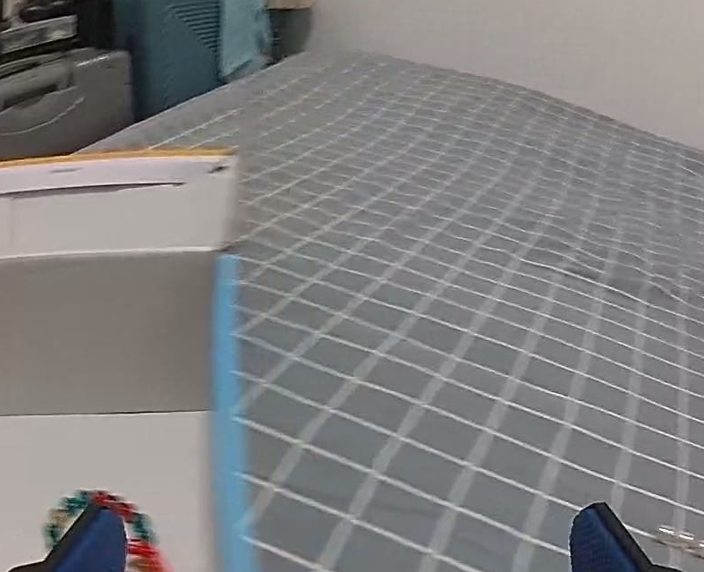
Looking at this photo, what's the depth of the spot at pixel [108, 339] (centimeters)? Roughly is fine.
30 centimeters
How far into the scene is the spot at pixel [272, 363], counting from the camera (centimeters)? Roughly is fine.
39 centimeters
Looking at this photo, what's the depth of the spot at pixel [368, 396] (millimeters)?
374 millimeters
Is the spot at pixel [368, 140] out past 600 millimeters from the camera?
Yes
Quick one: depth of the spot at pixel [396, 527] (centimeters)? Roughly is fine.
28 centimeters
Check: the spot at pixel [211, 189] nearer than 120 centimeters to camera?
Yes
